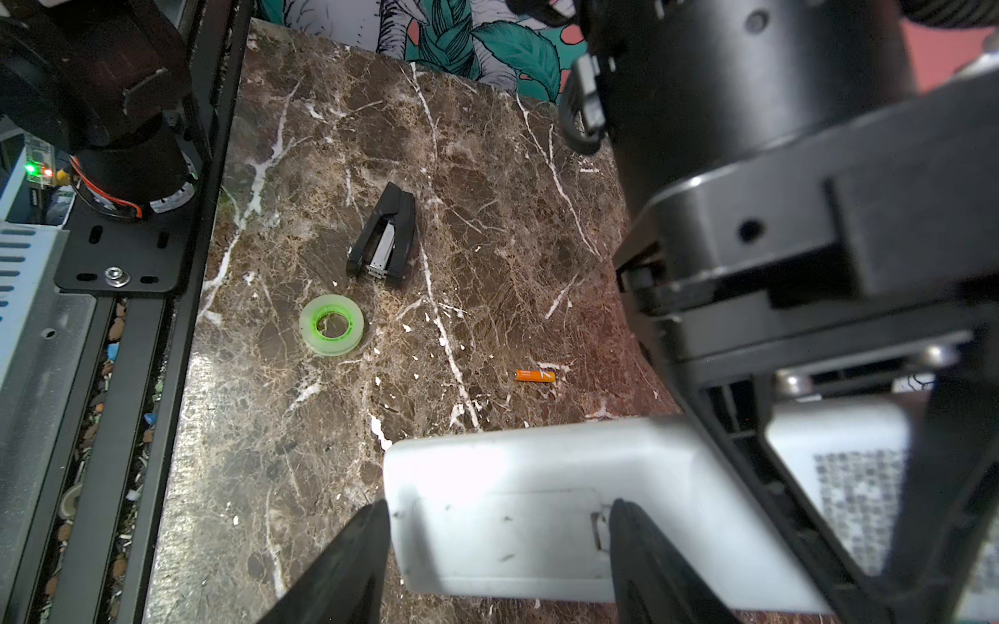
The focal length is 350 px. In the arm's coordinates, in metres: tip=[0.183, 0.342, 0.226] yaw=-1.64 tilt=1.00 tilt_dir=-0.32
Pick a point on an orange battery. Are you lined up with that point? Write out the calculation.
Orange battery: pixel (525, 375)
Going straight down, the gripper lands at: (476, 523)
Offset right in the image: about 0.114 m
Offset up in the image: about 0.122 m
Image right, in the arm's axes = (cos(yaw), sin(yaw)) = (cos(-1.64), sin(-1.64)) = (-0.069, -0.998)
Image up, in the arm's axes = (-sin(yaw), cos(yaw)) = (0.998, -0.069)
Move = offset right * image right + offset up * image up = 0.114 * (-0.069, -0.998) + 0.122 * (0.998, -0.069) = (0.114, -0.122) m
Goal = tip + move = (0.183, 0.342) + (0.114, -0.122) = (0.297, 0.220) m
Distance to move = sqrt(0.114^2 + (-0.122)^2) = 0.167 m
Lined up (within 0.02 m)? 0.167 >= 0.02, so no
